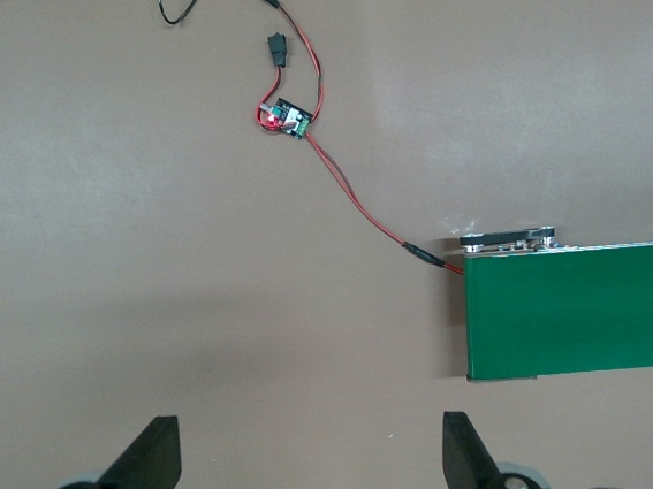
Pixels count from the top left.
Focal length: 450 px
Prompt: I'd like the distance from the camera to the spot at pixel (x=319, y=213). (in centimeters)
Response: 58.4 cm

Prompt: From the small circuit board seen at (x=287, y=120), how far is the spot at pixel (x=319, y=213)? (in centimeters)
Response: 12.4 cm

Prompt: Length of the straight line joining the spot at pixel (x=85, y=53) and the spot at pixel (x=319, y=102)? (in centimeters)
Response: 30.2 cm

